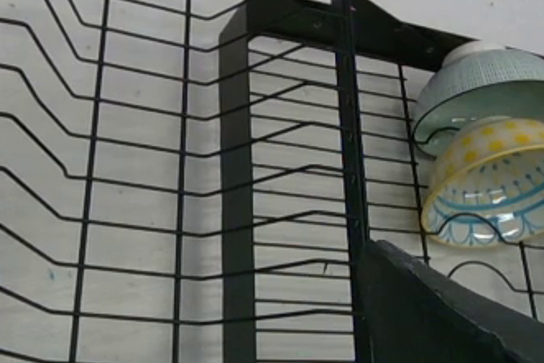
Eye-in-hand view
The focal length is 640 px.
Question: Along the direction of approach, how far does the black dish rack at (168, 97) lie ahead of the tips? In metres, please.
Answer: About 0.24 metres

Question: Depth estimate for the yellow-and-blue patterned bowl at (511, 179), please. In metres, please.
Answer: About 0.48 metres

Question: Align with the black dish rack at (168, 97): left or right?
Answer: Left

